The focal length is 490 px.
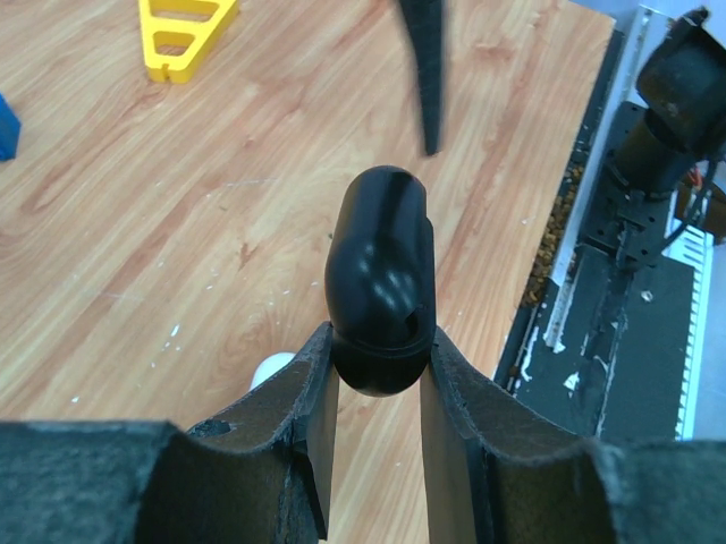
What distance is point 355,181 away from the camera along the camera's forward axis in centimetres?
13.7

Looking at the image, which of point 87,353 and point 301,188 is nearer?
point 87,353

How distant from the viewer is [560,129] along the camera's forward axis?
47.9 cm

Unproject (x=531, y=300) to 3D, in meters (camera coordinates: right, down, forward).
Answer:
(0.133, 0.023, 0.379)

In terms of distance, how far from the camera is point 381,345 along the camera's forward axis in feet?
0.351

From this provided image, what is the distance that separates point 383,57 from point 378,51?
11 mm

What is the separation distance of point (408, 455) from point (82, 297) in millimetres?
244

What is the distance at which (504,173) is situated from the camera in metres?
0.440

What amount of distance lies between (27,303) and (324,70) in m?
0.323

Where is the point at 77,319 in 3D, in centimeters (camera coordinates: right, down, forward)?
(-19.0, 3.2, 33.4)

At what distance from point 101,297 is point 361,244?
29.3 cm

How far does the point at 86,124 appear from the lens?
417mm

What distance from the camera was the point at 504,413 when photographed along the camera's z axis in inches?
3.26

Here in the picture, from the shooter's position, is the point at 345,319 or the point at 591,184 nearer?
the point at 345,319

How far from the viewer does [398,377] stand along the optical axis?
0.109 metres

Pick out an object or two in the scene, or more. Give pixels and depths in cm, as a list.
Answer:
- glossy black oval pod (383, 255): 11.0 cm

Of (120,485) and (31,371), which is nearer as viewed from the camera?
(120,485)

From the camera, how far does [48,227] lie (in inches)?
14.39
